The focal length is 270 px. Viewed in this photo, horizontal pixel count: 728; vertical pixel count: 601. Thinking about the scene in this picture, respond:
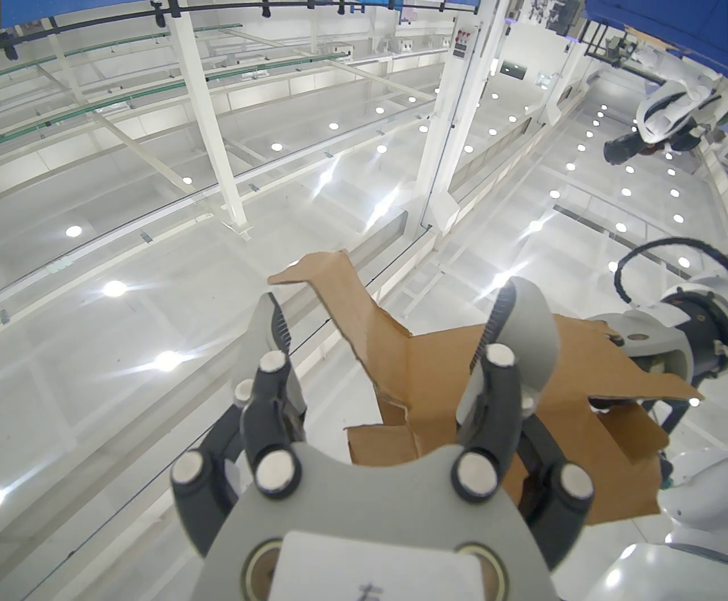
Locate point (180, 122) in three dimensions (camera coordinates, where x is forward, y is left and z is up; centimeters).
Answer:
(424.6, 322.8, 273.2)

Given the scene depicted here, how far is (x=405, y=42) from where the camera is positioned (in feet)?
18.51

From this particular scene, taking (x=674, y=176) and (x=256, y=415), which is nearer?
(x=256, y=415)

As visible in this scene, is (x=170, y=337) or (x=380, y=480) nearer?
(x=380, y=480)

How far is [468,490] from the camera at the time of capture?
0.178ft

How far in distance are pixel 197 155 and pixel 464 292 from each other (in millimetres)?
4844

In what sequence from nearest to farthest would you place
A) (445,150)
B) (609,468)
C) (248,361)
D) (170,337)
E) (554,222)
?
(248,361), (609,468), (170,337), (445,150), (554,222)

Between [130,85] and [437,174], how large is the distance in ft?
16.72

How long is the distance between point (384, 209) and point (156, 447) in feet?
14.93

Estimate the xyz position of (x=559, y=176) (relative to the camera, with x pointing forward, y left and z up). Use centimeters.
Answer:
(554.8, -375.7, 229.0)

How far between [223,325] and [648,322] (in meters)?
3.81

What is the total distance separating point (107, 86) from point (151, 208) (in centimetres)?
207.5

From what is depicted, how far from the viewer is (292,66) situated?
5.05 metres

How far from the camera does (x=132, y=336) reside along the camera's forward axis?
120.35 inches

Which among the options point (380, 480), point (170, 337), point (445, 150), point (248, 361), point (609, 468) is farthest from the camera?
point (445, 150)

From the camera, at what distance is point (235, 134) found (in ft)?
15.50

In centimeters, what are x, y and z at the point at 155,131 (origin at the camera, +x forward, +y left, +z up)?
(410.1, 355.7, 252.9)

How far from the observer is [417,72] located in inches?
248.54

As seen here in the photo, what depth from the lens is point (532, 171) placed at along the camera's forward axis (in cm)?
569.9

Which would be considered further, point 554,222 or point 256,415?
point 554,222

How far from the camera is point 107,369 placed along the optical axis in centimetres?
286.6

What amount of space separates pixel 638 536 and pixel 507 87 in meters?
8.10

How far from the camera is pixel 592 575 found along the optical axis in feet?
8.27
